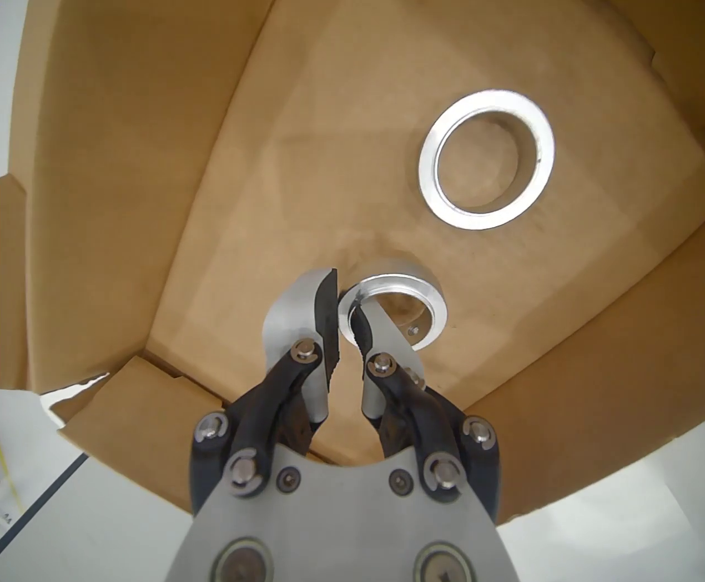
How far is the spot at pixel (332,156) from me, looking through this camera?
1) 8 cm 2) 12 cm

2

How far is the spot at pixel (487,210) from me, looking through this camera?
1) 20 cm 2) 11 cm

2

How far is the spot at pixel (440,280) from me, looking through this camera?
1) 8 cm 2) 13 cm 3) 21 cm

2

How far is the spot at pixel (233,387) from me, looking through this camera?
1) 37 cm 2) 19 cm

2

